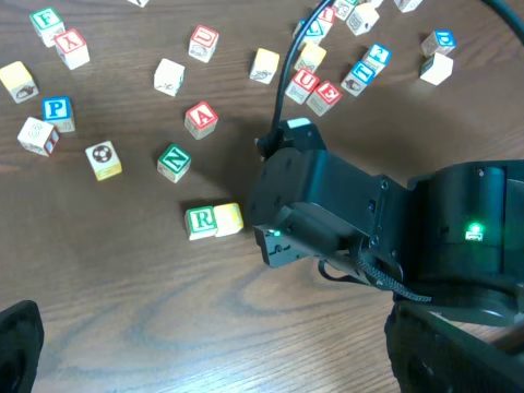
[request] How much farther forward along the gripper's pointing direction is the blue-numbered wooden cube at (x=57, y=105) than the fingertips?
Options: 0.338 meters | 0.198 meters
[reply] 0.338 meters
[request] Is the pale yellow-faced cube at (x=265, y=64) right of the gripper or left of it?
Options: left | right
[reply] right
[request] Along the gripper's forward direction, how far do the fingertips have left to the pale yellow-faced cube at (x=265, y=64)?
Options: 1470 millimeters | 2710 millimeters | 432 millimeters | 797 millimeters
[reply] 432 millimeters
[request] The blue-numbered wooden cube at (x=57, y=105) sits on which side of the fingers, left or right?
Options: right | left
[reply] left
